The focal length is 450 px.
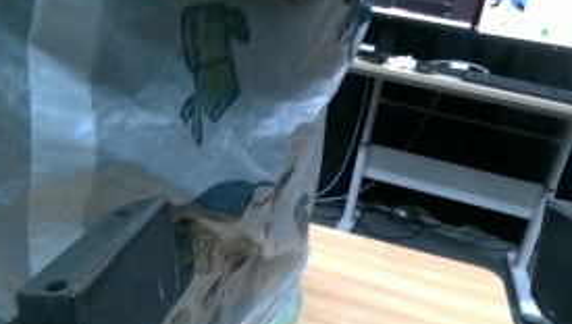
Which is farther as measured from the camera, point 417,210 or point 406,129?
point 417,210

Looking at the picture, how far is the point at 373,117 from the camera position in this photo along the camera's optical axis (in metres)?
1.79

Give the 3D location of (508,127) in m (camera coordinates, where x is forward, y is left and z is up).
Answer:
(1.724, -0.872, 0.135)

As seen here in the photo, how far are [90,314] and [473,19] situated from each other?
1.80m

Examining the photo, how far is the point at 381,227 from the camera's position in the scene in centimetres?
198.4

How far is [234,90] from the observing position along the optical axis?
0.12 meters

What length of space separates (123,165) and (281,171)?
5.2 cm

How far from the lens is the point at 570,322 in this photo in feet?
0.25

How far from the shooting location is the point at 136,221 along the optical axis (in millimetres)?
79

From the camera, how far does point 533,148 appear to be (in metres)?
1.74

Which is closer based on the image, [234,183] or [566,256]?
[566,256]

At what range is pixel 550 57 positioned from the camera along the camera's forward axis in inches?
68.23

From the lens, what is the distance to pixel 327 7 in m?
0.13

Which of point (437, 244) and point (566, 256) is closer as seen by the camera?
point (566, 256)

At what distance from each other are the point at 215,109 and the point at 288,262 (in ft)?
0.34

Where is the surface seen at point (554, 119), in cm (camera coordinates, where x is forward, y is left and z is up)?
(164.7, -101.2, 16.2)

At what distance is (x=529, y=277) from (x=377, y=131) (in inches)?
33.34

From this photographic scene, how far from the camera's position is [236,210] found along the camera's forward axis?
0.13 m

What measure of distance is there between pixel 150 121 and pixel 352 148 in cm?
197.3

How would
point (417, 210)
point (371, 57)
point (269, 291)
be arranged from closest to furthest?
point (269, 291), point (371, 57), point (417, 210)

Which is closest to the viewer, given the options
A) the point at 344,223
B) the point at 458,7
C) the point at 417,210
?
the point at 458,7

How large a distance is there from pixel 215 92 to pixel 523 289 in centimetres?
178.7

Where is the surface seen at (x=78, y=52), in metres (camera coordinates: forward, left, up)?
(0.087, 0.038, 0.020)
